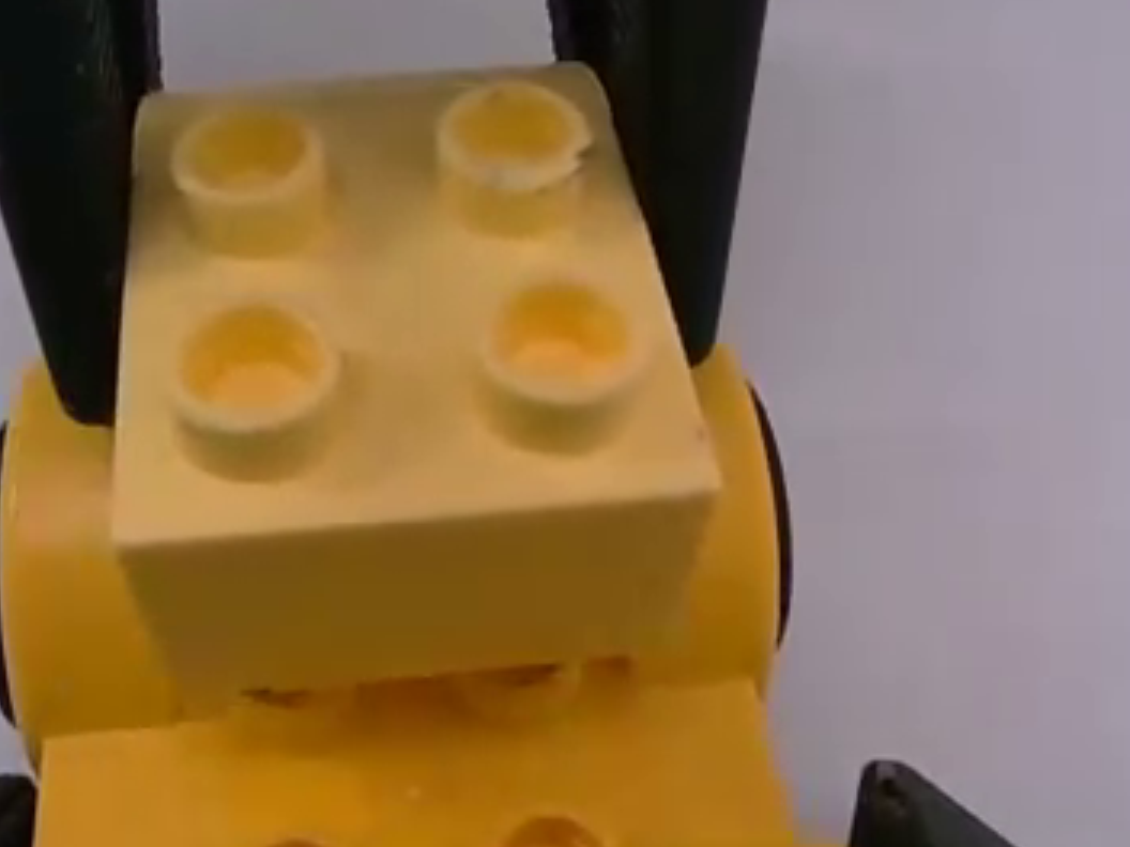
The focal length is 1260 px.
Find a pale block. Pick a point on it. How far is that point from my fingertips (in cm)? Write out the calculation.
Where the fingertips would meet: at (446, 844), depth ≈ 9.5 cm
Pale block: at (406, 530), depth ≈ 6.9 cm
Forward = object depth - fingertip depth = 6.9 - 9.5 = -2.6 cm
Right of the fingertips ≈ -0.2 cm
Down from the fingertips ≈ -2.7 cm
Straight-line distance = √(forward² + right² + down²) = √((-2.6)² + (-0.2)² + (-2.7)²) = 3.8 cm
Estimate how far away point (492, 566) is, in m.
0.072
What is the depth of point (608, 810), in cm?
8.5
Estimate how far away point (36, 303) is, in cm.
7.9
